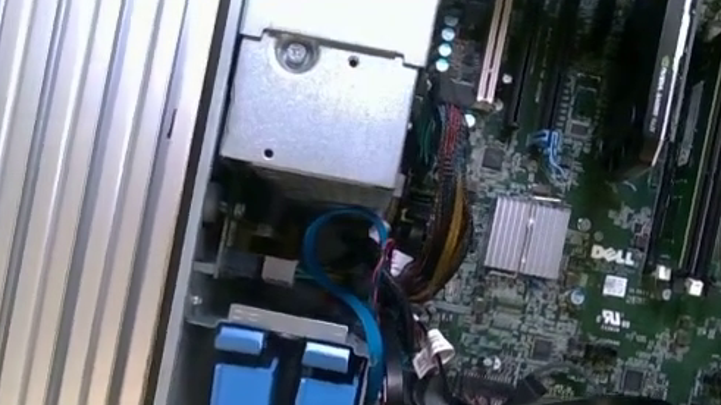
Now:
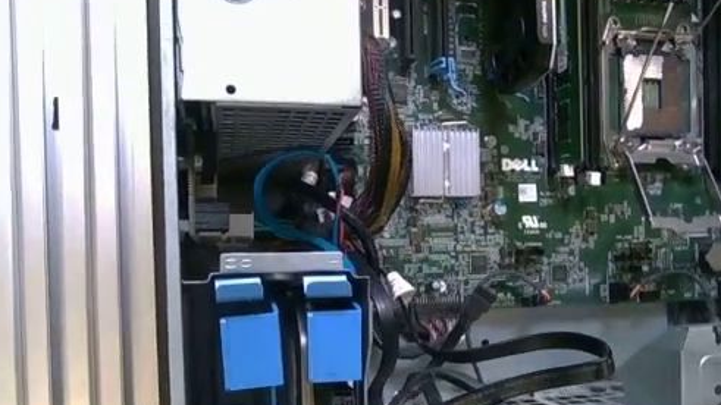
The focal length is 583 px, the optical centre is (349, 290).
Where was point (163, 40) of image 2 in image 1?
[214, 100]
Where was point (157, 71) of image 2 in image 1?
[203, 125]
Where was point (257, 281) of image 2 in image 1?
[260, 336]
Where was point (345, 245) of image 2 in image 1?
[382, 311]
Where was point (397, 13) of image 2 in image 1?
[507, 78]
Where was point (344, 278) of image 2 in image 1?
[346, 352]
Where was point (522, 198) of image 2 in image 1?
[606, 291]
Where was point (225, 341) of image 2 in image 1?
[216, 386]
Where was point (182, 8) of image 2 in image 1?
[240, 72]
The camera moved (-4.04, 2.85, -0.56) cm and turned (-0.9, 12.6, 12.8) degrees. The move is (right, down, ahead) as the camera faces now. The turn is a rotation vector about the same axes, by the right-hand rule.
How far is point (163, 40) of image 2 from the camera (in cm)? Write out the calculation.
Same point in image 1: (214, 100)
Lens distortion: small
With the camera's turn undone = (214, 100) rotated by (0.9, -12.6, -12.8) degrees = (24, 126)
Shift in x = 24 - 163 = -139 px
Pixels from centre = 24 - 349 = -325 px
Depth = (focal length * move right - pixels from centre * move ahead) / shift = (583 * (-4.04) - (-325) * (-0.56)) / (-139) = (-2355.32 - 182) / (-139) = -2537.32 / (-139) = 18.3 cm
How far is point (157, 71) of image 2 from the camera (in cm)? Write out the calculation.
Same point in image 1: (203, 125)
Lens distortion: small
With the camera's turn undone = (203, 125) rotated by (0.9, -12.6, -12.8) degrees = (17, 155)
Shift in x = 17 - 157 = -140 px
Pixels from centre = 17 - 349 = -332 px
Depth = (focal length * move right - pixels from centre * move ahead) / shift = (583 * (-4.04) - (-332) * (-0.56)) / (-140) = (-2355.32 - 185.92) / (-140) = -2541.24 / (-140) = 18.2 cm
